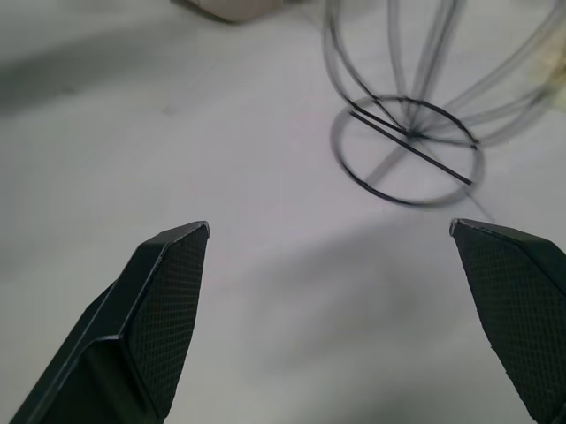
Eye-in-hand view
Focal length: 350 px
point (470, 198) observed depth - 27.0 cm
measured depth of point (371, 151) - 29.6 cm
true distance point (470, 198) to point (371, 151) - 8.5 cm
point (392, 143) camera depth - 30.1 cm
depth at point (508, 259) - 7.7 cm
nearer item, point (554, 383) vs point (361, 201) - point (554, 383)
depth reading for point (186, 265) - 8.4 cm
